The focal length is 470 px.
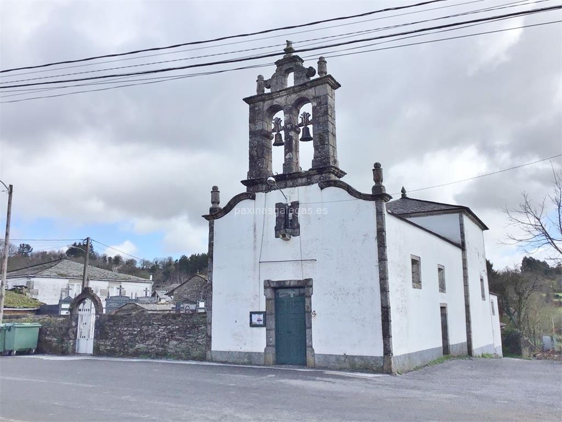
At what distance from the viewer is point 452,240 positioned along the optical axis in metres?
21.3

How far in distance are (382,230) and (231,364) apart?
6.34 m

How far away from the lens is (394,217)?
1427 centimetres

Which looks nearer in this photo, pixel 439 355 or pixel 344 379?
pixel 344 379

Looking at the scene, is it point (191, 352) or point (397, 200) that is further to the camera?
point (397, 200)

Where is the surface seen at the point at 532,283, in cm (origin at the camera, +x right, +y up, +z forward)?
(2159, -624, 4006)

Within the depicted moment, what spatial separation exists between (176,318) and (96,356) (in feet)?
12.1

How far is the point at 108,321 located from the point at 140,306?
11.5 m

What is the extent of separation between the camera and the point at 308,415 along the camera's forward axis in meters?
7.50

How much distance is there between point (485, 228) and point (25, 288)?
3889 centimetres

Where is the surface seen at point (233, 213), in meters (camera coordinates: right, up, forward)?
(-1.63, -0.09, 16.08)

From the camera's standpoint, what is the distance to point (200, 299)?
4806 centimetres

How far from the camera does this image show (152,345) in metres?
16.4

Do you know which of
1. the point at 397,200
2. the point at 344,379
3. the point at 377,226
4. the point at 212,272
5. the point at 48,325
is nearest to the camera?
the point at 344,379

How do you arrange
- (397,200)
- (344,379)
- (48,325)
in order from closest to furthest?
1. (344,379)
2. (48,325)
3. (397,200)

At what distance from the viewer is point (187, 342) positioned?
1596 cm

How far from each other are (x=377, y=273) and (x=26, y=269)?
4471cm

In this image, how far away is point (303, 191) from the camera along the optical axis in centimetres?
1490

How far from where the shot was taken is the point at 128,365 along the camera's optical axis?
1434 centimetres

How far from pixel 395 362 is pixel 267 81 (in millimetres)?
10035

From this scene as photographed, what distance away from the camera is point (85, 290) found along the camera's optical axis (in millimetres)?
18344

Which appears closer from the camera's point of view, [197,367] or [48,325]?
[197,367]

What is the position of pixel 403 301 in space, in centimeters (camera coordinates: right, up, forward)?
(369, -274, 1406)
